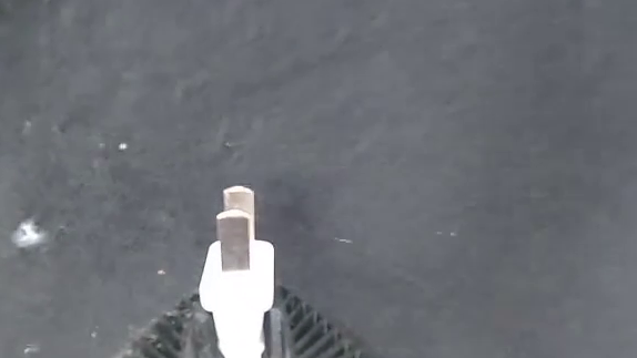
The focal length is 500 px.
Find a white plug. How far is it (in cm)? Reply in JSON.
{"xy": [235, 289], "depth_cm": 11.0}
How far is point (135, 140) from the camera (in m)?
0.118
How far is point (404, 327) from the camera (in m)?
0.143
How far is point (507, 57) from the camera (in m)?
0.122
